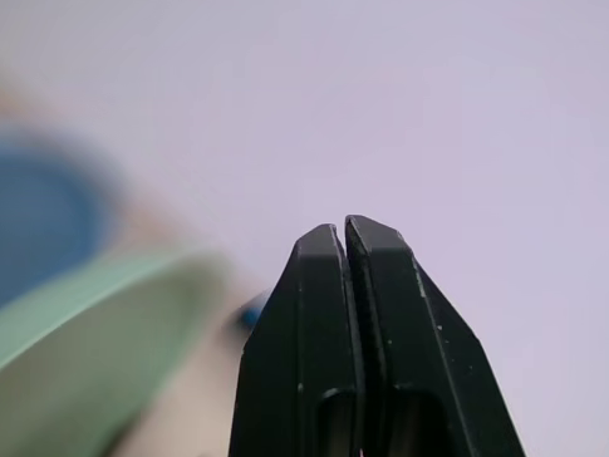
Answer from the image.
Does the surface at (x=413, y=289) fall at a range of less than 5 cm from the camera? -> No.
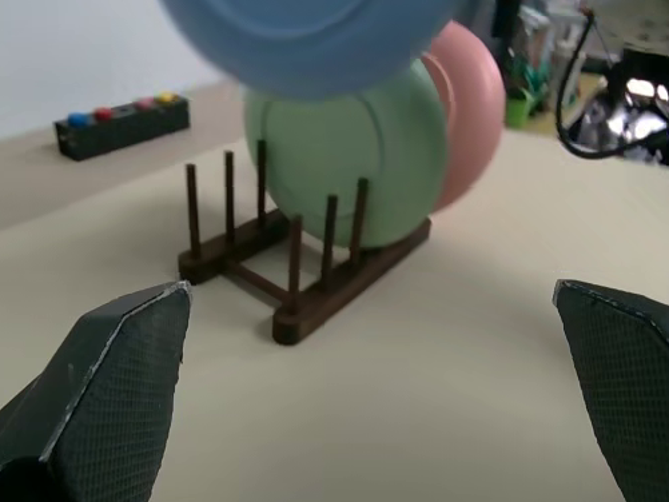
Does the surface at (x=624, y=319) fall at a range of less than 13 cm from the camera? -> Yes.
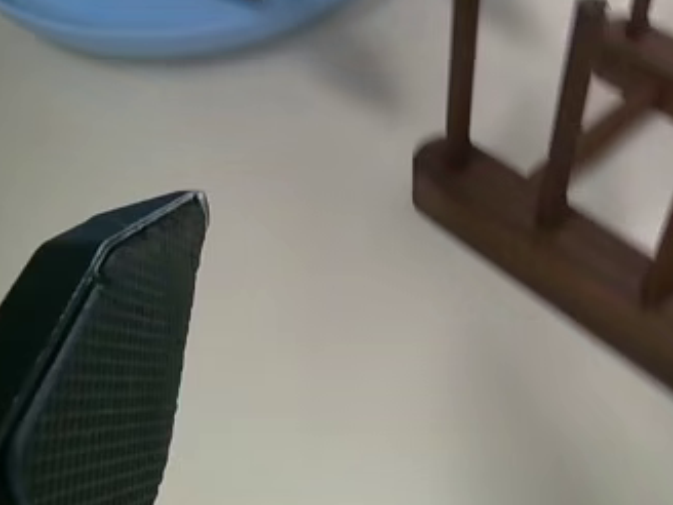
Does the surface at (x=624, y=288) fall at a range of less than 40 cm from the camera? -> Yes.
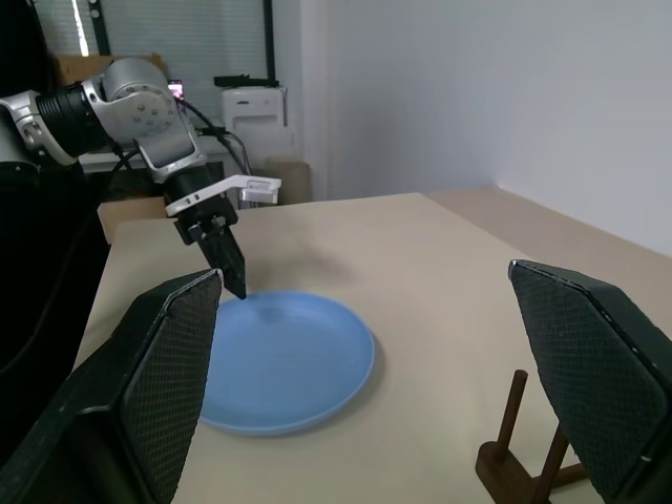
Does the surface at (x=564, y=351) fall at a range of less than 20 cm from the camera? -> Yes.
